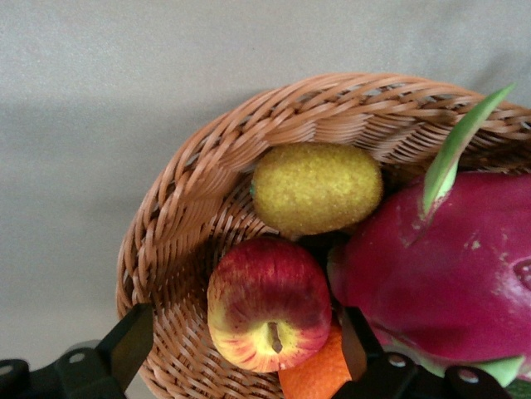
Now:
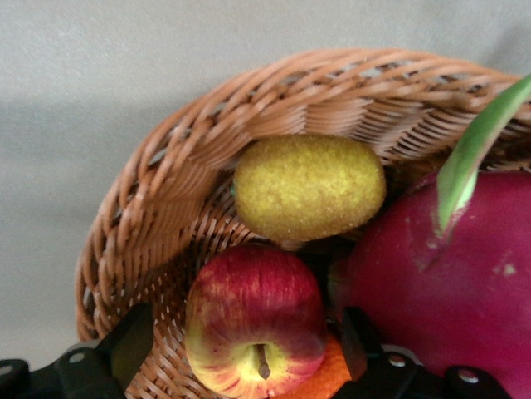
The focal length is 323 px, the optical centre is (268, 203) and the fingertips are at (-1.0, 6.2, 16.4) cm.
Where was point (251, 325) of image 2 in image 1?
[267, 305]
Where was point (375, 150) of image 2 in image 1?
[374, 156]
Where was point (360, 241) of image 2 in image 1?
[357, 230]
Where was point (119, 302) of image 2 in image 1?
[151, 286]
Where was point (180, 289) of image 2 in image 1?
[199, 278]
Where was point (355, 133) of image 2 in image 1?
[357, 141]
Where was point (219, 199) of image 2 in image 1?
[236, 197]
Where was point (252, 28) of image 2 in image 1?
[268, 48]
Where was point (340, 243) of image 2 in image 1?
[340, 235]
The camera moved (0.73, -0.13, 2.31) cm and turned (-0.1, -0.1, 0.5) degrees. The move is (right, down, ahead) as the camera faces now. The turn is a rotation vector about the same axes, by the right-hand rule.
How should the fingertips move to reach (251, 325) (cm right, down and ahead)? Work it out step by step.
Match in image 1: (267, 305)
Lens distortion: small
Without the rotation = (267, 305) rotated by (0.1, 0.1, -0.5) degrees = (268, 304)
Shift in y = 304 - 325 = -21 px
Pixels from centre = 304 - 203 = 101 px
Depth = (focal length · move down - pixels from centre · move ahead) / shift = (323 · (-0.13) - 101 · 2.31) / (-21) = (-41.99 - 233.31) / (-21) = -275.3 / (-21) = 13.1 cm
Right of the camera = (x - centre x) · depth / focal length = (251 - 268) · 13.1 / 323 = -0.7 cm
Down from the camera = (y - centre y) · depth / focal length = (325 - 203) · 13.1 / 323 = 4.9 cm
From the fingertips = (right, down, depth) - fingertips = (-0.7, 4.9, 13.1) - (-1.0, 6.2, 16.4) = (0.3, -1.3, -3.3) cm
If I closed now, would that point be between the fingertips? maybe
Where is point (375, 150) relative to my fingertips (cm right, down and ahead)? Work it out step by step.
Match in image 1: (374, 156)
Lens distortion: small
Without the rotation = (374, 156) rotated by (0.1, 0.1, -0.5) degrees = (374, 154)
Shift in y = 154 - 150 = 4 px, too small to triangulate
Depth by eye ≈ 17.2 cm
Right of the camera = (x - centre x) · depth / focal length = (375 - 268) · 17.2 / 323 = 5.7 cm
Down from the camera = (y - centre y) · depth / focal length = (150 - 203) · 17.2 / 323 = -2.8 cm
From the fingertips = (right, down, depth) - fingertips = (5.7, -2.8, 17.2) - (-1.0, 6.2, 16.4) = (6.7, -9.0, 0.8) cm
If I closed now, would that point be between the fingertips? no
